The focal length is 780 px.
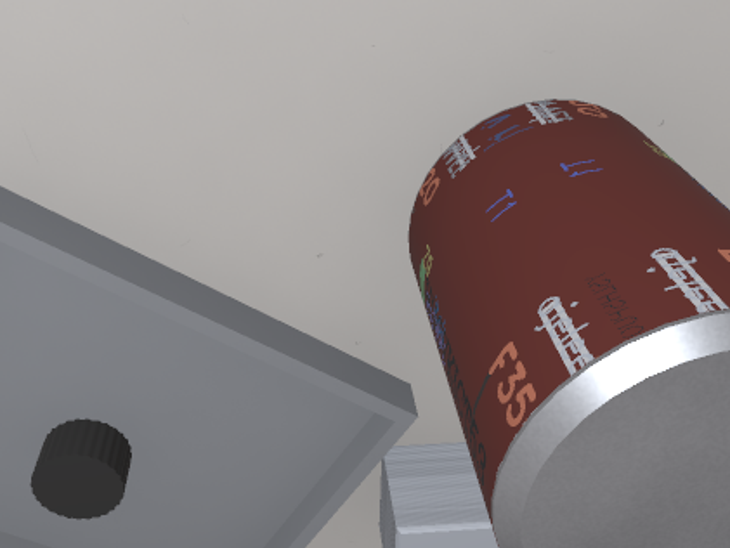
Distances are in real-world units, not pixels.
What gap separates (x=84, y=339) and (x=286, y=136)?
0.282 feet

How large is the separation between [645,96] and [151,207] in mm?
136

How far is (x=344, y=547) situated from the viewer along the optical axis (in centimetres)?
29.0

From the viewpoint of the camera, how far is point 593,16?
0.202 metres

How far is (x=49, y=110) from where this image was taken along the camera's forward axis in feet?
0.654

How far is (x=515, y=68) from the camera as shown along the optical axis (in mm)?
206

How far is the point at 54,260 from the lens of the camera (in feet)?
0.662

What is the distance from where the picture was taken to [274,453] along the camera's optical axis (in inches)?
10.21

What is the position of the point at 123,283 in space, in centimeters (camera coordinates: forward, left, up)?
(20.7, 6.4, -0.3)

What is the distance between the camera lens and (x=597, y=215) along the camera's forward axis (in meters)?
0.151

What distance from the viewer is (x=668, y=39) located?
20.7 centimetres

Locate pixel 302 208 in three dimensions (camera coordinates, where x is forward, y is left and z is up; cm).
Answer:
(22.0, 1.7, 1.8)
